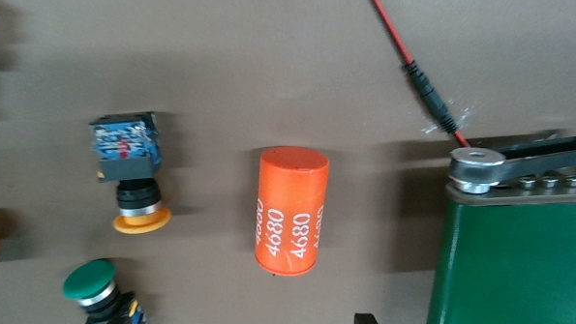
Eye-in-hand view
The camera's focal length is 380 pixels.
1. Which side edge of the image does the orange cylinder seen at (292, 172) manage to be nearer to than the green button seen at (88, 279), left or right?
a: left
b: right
b
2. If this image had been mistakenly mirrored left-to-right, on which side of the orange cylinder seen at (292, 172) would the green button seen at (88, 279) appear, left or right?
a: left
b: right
b
